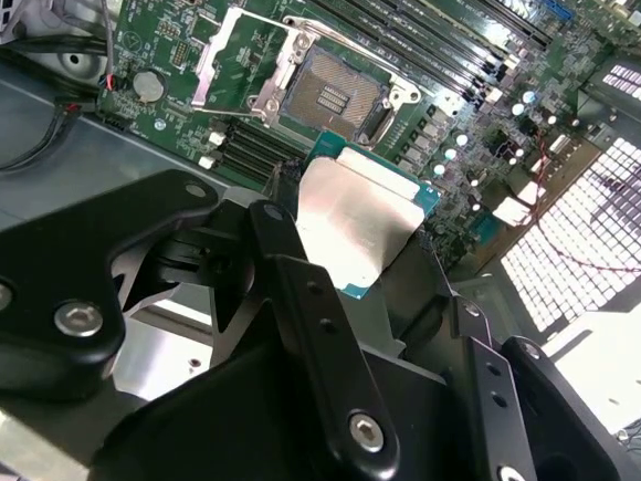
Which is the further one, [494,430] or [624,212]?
[624,212]

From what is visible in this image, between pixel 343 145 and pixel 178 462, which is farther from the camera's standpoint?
pixel 343 145

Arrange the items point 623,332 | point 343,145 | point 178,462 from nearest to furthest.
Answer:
1. point 178,462
2. point 343,145
3. point 623,332

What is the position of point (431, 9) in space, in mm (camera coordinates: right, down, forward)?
(68, -141, 267)

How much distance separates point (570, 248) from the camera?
0.28 metres

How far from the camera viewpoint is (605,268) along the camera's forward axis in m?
0.25

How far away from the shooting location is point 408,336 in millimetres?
132

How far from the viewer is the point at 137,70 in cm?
28.8

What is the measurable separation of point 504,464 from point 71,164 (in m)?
0.27

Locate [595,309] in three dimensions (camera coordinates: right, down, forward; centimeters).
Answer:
(15.3, 3.8, 24.3)

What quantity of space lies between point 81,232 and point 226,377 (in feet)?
0.12

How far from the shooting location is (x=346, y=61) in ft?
0.93

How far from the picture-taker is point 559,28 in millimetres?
274

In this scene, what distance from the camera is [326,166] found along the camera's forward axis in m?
0.14

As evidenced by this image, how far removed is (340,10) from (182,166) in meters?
0.15

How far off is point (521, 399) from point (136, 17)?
0.962 feet

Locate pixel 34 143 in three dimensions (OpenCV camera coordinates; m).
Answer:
(-0.172, -0.059, 0.259)

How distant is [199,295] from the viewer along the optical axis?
8.60 inches

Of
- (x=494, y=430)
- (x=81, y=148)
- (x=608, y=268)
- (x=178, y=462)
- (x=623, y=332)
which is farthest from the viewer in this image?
(x=81, y=148)

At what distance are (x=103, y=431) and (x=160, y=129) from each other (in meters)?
0.28

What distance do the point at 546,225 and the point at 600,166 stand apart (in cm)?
4.9

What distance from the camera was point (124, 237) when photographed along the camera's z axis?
0.08m

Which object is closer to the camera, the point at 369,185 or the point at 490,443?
the point at 490,443
